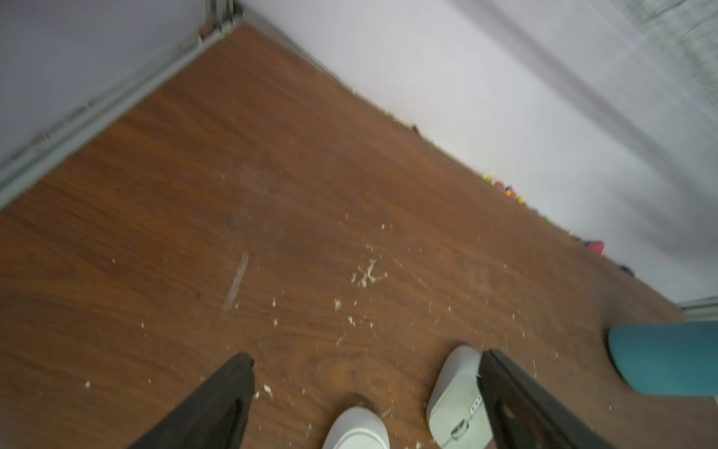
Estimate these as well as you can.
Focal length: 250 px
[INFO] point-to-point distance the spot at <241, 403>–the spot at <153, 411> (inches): 6.2
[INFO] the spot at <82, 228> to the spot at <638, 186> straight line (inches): 30.3
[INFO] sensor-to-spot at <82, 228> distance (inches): 8.3
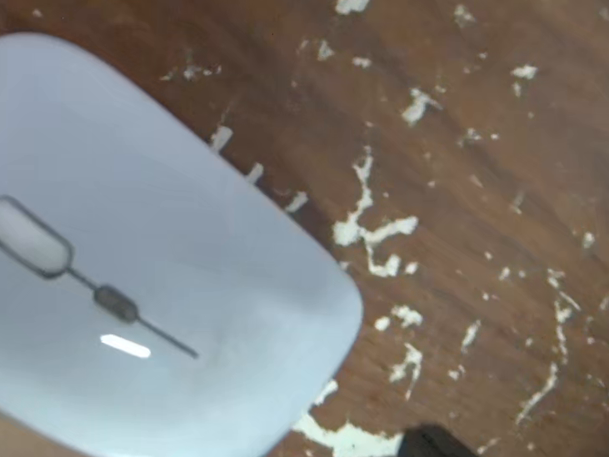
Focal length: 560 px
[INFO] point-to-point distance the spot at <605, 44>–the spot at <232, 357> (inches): 4.9
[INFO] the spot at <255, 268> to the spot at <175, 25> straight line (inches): 1.8
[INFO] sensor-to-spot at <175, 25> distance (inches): 4.0
